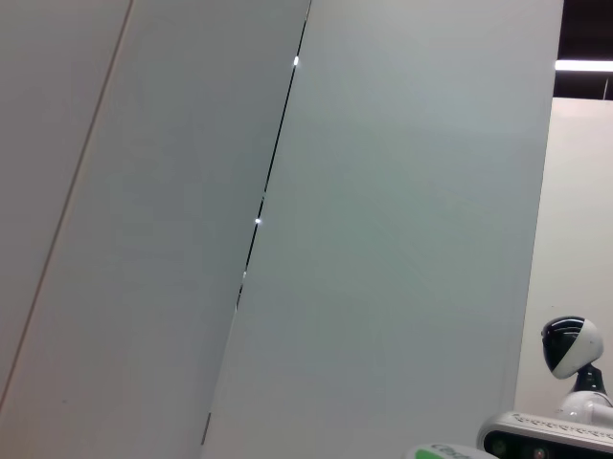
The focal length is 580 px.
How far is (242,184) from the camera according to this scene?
838mm

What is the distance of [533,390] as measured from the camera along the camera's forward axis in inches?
92.19

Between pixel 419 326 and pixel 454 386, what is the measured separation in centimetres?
8.9

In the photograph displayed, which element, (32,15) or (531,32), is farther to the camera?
(531,32)

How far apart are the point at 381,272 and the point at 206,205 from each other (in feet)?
0.882

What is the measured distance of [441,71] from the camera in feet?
2.930

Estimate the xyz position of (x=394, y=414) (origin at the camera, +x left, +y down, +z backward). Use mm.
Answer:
(-125, 242, -776)

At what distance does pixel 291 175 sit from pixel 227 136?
6.67 inches

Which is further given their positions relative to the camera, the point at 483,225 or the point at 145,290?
the point at 483,225

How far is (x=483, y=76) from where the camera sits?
871mm

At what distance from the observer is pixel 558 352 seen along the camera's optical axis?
1909 millimetres

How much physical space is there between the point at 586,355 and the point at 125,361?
5.482 feet

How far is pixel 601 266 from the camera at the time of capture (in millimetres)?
2788

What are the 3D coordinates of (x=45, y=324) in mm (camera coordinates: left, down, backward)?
(214, 78, -496)

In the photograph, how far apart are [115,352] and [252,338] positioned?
0.936ft

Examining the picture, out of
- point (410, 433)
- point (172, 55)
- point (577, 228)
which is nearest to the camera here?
point (172, 55)

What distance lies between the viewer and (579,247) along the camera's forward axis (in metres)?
2.839

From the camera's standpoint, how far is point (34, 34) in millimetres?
446

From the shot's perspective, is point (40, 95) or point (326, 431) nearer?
point (40, 95)

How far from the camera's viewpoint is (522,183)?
812mm

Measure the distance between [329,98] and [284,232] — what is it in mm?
231

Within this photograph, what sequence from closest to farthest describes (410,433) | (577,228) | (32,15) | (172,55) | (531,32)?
(32,15) → (172,55) → (410,433) → (531,32) → (577,228)

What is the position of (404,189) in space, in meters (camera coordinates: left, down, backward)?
(-0.154, -0.062, -0.857)
